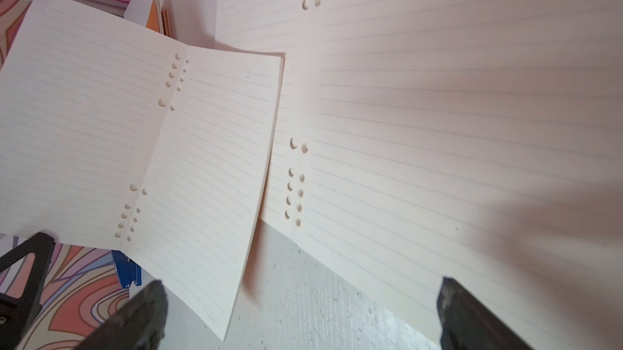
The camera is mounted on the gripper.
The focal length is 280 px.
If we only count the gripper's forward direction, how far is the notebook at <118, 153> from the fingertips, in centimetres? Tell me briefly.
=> 19.2 centimetres more.
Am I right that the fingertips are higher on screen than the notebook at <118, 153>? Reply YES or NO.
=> NO.
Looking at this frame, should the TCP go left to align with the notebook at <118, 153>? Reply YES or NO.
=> YES
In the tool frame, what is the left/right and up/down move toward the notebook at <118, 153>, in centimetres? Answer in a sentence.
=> It's 19.9 centimetres to the left and 5.8 centimetres down in the gripper's frame.
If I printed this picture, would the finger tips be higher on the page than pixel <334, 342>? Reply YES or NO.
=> YES.
